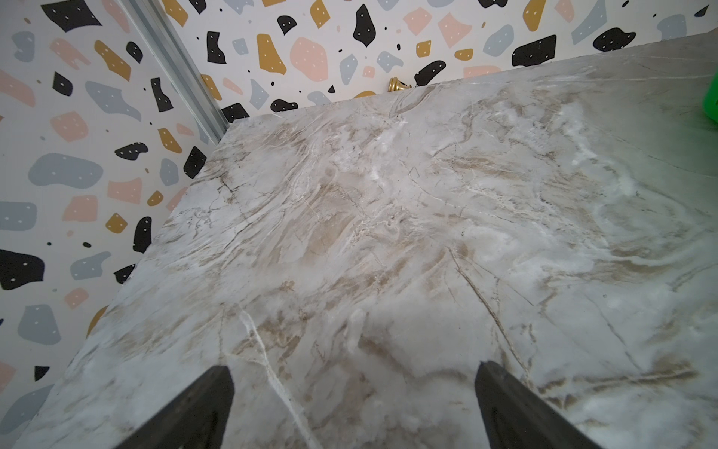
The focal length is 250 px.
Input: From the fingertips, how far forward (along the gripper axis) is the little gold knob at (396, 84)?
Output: About 39.3 centimetres along the axis.
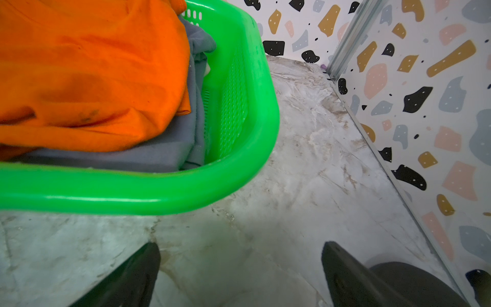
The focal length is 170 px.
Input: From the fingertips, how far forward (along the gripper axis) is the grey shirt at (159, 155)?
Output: About 3.4 centimetres along the axis.
